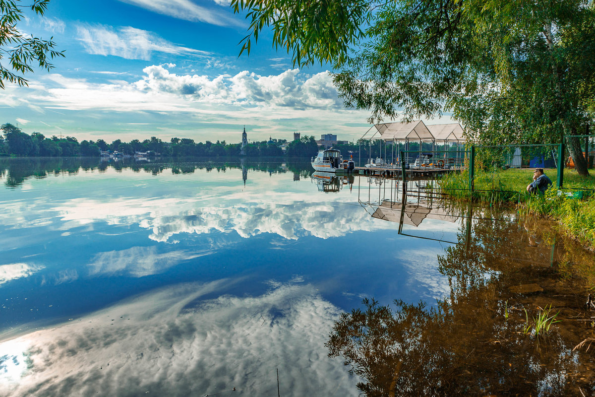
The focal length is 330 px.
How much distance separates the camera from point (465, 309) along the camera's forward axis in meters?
3.80

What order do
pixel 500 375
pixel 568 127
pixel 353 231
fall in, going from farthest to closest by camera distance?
pixel 568 127
pixel 353 231
pixel 500 375

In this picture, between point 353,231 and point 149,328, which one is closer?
point 149,328

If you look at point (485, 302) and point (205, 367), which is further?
point (485, 302)

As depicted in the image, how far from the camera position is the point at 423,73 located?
32.9ft

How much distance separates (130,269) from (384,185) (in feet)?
56.3

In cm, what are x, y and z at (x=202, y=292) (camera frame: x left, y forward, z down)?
(134, 458, 132)

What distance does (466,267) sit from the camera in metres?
5.27

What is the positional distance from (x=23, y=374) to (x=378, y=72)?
9865mm

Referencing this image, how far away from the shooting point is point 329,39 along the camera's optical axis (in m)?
4.47

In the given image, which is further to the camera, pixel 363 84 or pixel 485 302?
pixel 363 84

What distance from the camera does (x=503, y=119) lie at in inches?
559

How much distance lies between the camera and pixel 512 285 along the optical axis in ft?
14.6

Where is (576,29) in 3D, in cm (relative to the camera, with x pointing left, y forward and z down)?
(-1099, 1279, -666)

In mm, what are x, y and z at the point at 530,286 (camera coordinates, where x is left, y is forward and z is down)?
(-3166, 4422, 1190)

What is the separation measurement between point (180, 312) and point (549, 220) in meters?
9.49

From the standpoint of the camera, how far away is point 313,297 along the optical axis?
4.32 metres

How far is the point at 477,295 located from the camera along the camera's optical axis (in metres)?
4.17

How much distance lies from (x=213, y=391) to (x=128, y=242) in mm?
5535

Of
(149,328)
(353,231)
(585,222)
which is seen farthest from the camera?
(353,231)

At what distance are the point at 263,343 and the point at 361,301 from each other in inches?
58.0

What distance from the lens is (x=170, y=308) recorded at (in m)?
4.09

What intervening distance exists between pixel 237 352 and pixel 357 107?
32.0 ft
